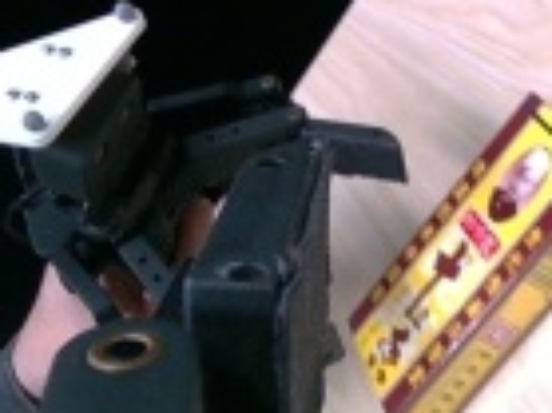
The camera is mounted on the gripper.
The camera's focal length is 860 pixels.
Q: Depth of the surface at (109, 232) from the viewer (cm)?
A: It's about 31.8 centimetres away.
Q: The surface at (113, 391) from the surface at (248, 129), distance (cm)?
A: About 27.3 centimetres apart.
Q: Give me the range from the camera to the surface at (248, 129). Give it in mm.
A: That's 337 millimetres.
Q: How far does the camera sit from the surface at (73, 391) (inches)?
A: 2.7 inches, roughly.
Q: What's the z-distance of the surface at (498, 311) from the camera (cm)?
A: Maybe 29.2 centimetres.
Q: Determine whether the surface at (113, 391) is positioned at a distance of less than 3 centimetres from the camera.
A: nope
